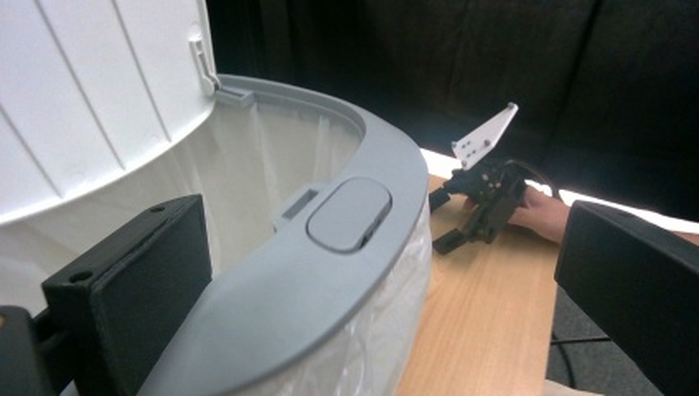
Tell me if point [518, 256] is nearer to the camera than 30 in.

Yep.

Is the camera more than 12 in away from point [70, 200]?

Nope.

Distance between point [376, 198] and point [518, 256] please

Just about 14.8 in.

distance from camera to point [112, 126]?

About 7.6 in from the camera.

Which one's further back, point [538, 117] or point [379, 169]?

Point [538, 117] is further.

So how far is point [379, 169] from point [483, 131]?

Approximately 11.4 in.

camera-to-point [483, 131] minus camera-to-point [376, 198]?

10.4 in, approximately.

Straight-line distance, point [112, 126] to point [70, 200]?

Roughly 1.7 in.

